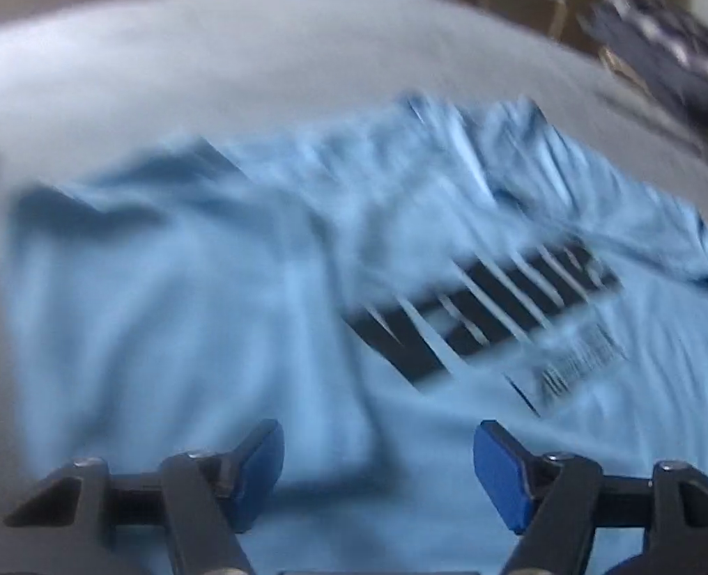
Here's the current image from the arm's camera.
Next: the spot at pixel 507,166 or the spot at pixel 293,340, which is closer to the camera?
(A) the spot at pixel 507,166
(B) the spot at pixel 293,340

B

In terms of distance from the camera, does the spot at pixel 398,229 exceed the spot at pixel 317,402?
(A) Yes
(B) No

A

Estimate the distance between the camera and the spot at pixel 216,340.
(A) 4 cm
(B) 44 cm
(C) 9 cm
(D) 20 cm

D

how far the spot at pixel 290,534 from the spot at pixel 398,229
(A) 28 cm
(B) 12 cm
(C) 18 cm

C

Need depth of the spot at pixel 290,534 from the camera.
(A) 15 cm
(B) 8 cm

A

For this image, determine the depth of the spot at pixel 413,53.
(A) 24 cm
(B) 93 cm
(C) 38 cm
(D) 59 cm

D

Kindly provide the distance between the spot at pixel 507,166 and the spot at pixel 293,340.
(A) 24 cm
(B) 14 cm
(C) 9 cm

A

How far are the spot at pixel 317,402 and the spot at pixel 216,340 from each other?
(A) 5 cm
(B) 2 cm

A

